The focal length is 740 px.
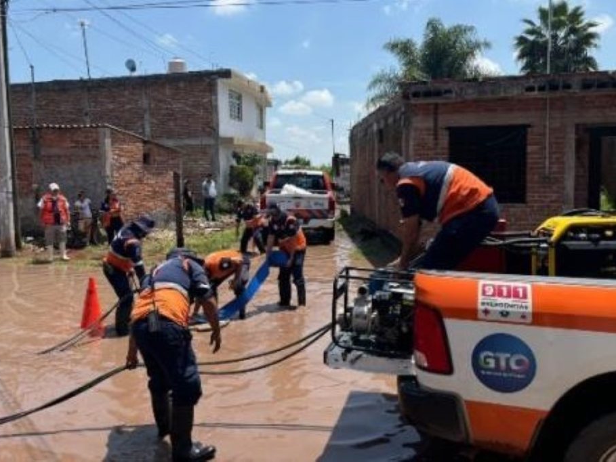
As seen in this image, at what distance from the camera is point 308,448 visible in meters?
5.21

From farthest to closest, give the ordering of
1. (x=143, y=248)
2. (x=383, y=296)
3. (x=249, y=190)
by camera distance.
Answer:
(x=249, y=190) → (x=143, y=248) → (x=383, y=296)

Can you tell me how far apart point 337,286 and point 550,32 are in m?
37.0

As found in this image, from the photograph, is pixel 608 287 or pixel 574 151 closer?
pixel 608 287

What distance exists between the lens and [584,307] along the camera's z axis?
131 inches

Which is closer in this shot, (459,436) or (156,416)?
(459,436)

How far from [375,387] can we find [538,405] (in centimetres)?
321

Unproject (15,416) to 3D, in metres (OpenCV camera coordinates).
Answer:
(-2.20, 1.39, 5.56)

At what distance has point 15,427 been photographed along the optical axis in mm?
5827

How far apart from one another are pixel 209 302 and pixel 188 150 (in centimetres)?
2563

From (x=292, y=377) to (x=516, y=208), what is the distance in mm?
7785

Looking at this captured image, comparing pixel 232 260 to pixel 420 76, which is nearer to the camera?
pixel 232 260

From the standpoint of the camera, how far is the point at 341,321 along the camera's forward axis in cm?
464

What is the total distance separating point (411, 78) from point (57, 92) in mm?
15272

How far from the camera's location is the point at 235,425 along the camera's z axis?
5.77 metres

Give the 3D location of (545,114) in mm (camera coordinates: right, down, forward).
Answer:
(4242, -2079, 13124)

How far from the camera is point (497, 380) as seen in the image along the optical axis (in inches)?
138

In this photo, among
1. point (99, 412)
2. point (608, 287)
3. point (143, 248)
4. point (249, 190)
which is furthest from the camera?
point (249, 190)

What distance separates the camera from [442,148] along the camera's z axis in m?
13.6

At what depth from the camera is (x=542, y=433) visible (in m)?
3.51

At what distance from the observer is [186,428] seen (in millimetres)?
4934

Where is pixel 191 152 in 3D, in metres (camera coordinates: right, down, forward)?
(-4.80, -3.25, 30.34)

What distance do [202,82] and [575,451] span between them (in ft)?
91.7
